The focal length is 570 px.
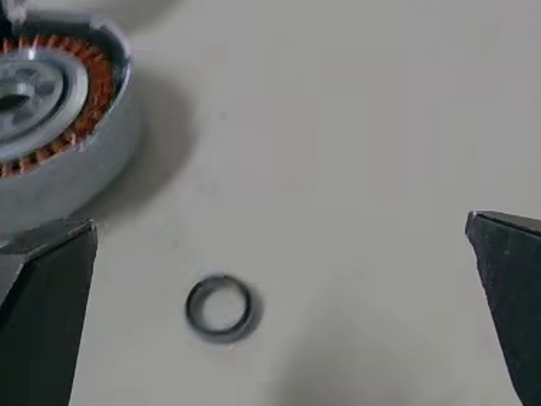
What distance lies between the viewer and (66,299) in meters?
0.085

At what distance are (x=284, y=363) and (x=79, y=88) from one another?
0.380 feet

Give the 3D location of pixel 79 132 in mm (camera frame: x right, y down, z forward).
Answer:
(-63, -23, 180)

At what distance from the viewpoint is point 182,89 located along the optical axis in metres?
0.230

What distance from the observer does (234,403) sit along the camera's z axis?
0.500ft

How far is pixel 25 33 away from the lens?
0.215 metres

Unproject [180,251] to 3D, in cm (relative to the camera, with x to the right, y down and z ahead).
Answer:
(-2.9, 1.5, 18.1)

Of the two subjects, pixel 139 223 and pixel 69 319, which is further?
pixel 139 223

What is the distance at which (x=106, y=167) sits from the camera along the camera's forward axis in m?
0.184

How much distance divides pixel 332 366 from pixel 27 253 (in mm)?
101

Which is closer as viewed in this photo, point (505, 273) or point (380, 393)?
point (505, 273)

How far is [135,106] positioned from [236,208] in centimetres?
5.1

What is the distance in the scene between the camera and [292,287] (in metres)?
0.173

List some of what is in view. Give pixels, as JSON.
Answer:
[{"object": "small dark ring", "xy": [223, 307]}]

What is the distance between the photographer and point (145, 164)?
203 mm

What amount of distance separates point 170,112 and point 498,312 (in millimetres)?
155

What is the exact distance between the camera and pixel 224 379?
156mm

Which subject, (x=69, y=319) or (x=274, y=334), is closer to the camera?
(x=69, y=319)
